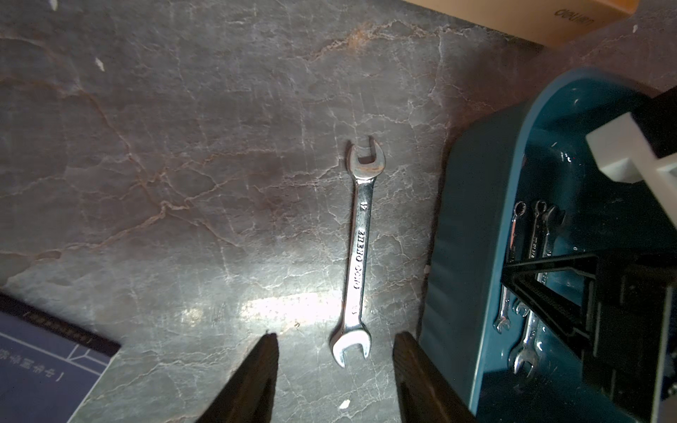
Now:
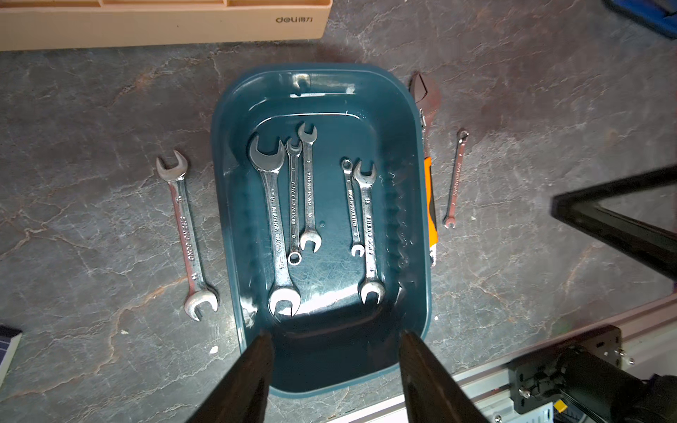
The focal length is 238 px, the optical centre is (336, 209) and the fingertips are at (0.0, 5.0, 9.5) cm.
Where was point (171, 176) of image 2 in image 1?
[364, 173]
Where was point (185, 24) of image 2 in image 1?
out of view
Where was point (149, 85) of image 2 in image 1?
[363, 47]
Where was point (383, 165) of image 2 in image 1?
[576, 216]
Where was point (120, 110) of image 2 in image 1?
[321, 68]
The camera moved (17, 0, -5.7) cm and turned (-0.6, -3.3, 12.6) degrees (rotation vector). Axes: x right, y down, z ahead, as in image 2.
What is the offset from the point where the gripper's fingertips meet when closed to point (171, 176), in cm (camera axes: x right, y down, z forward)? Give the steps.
In image 1: (364, 173)
Lens distortion: small
Corrected for the turn = (364, 173) rotated by (0.6, 3.3, -12.6) degrees = (369, 163)
Disparity in x = 369 - 171 = 198 px
Pixels from centre = 369 - 336 = 33 px
Depth = (focal length * move right - pixels from centre * move ahead) / disparity = (238 * 17 - 33 * (-5.7)) / 198 = (4046 - (-188.1)) / 198 = 4234.1 / 198 = 21.4 cm
Right of the camera: about -14.8 cm
Down from the camera: about -2.8 cm
From the fingertips = (right, down, depth) - fingertips = (-14.8, -2.8, 21.4) - (0.0, 5.0, 9.5) = (-14.8, -7.8, 11.9) cm
Is that point where the fingertips would close? no
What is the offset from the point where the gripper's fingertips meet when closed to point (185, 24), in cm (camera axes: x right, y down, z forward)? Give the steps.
In image 1: out of view, so can't triangulate
Depth by eye: about 18.7 cm
Right of the camera: about -11.8 cm
Down from the camera: about -13.7 cm
From the fingertips = (right, down, depth) - fingertips = (-11.8, -13.7, 18.7) - (0.0, 5.0, 9.5) = (-11.8, -18.7, 9.2) cm
Is that point where the fingertips would close? no
